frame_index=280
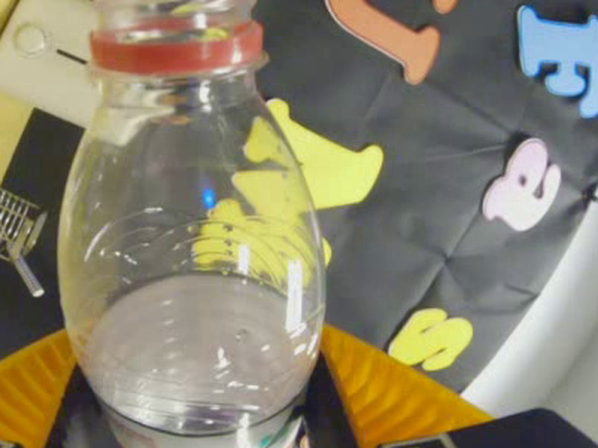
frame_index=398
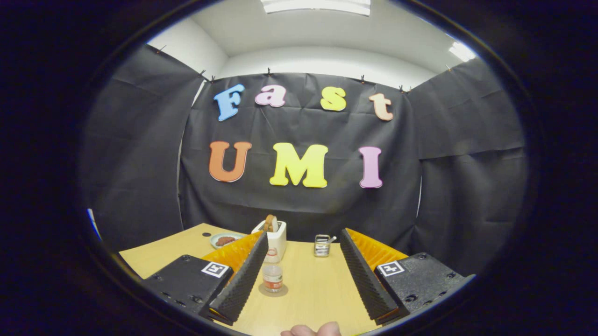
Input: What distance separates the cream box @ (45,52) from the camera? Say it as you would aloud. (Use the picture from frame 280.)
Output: Three hundred seventy-three millimetres.
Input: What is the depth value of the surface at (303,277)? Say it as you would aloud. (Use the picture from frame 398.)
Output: Four hundred twenty-three millimetres.
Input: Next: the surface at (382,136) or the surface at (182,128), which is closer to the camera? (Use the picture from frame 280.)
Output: The surface at (182,128).
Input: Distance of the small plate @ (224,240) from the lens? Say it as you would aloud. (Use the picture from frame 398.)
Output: Six hundred fifty millimetres.
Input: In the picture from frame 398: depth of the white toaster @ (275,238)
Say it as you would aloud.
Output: Five hundred eighteen millimetres.
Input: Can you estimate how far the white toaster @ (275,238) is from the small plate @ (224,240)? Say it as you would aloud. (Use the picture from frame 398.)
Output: Three hundred fifty-five millimetres.
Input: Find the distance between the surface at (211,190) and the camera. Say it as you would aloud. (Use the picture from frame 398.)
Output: Nine hundred nineteen millimetres.
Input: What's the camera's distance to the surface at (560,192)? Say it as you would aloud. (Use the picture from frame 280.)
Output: One thousand two hundred sixty-six millimetres.
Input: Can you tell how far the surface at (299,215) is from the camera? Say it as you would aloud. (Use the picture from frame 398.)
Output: Eight hundred sixty-eight millimetres.
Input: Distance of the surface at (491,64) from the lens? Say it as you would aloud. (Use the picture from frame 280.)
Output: One thousand twenty-six millimetres.
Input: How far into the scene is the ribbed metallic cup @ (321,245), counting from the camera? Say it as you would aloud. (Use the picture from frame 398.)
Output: Six hundred twenty-five millimetres.
